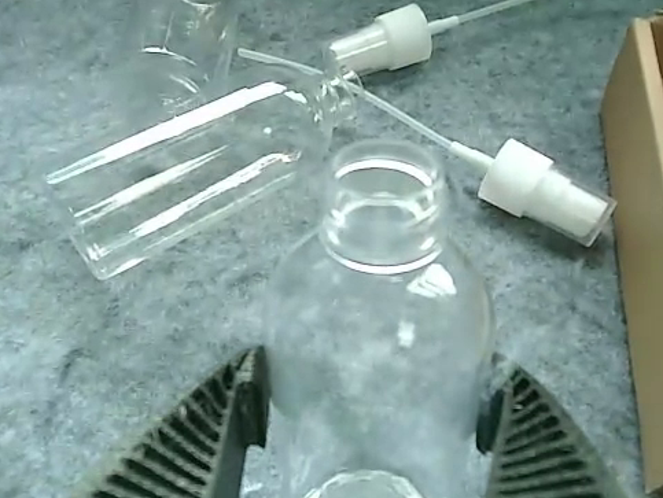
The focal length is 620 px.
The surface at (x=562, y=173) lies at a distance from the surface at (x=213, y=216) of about 4.9 in.
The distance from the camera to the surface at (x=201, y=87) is 10.4 in.
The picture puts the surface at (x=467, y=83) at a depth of 10.4 in.
